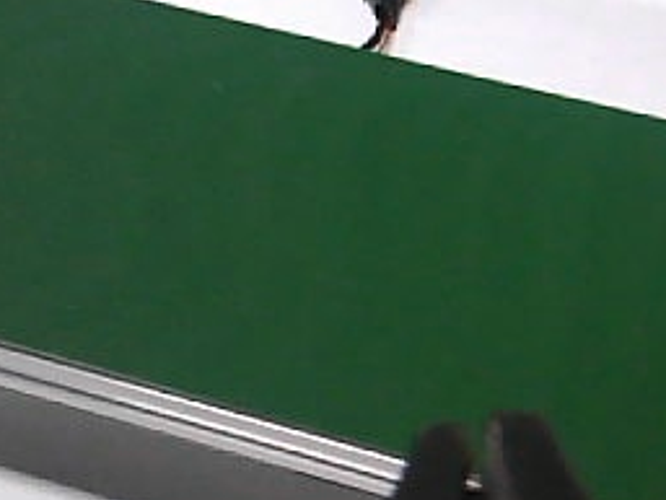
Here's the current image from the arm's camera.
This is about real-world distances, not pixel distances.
How far would I have to move to get from the spot at (516, 439) to the spot at (117, 187) in a straight line?
30.7 cm

Where along the depth axis is the spot at (382, 138), counting from the camera?
41.1 cm

How long would a straight line from the spot at (382, 138) to the spot at (206, 363) be?
9.9 cm

How far is the spot at (620, 130) away from the spot at (602, 322)?
7.8 cm

Find the distance between the spot at (156, 208) and the camera.
39.6 cm

Please tell me the depth of the spot at (516, 439) as seen from the camera.
10.8 cm

What is the depth value of the spot at (602, 322)?
36.1 cm

What's the depth to the spot at (620, 130)?
40.8 cm

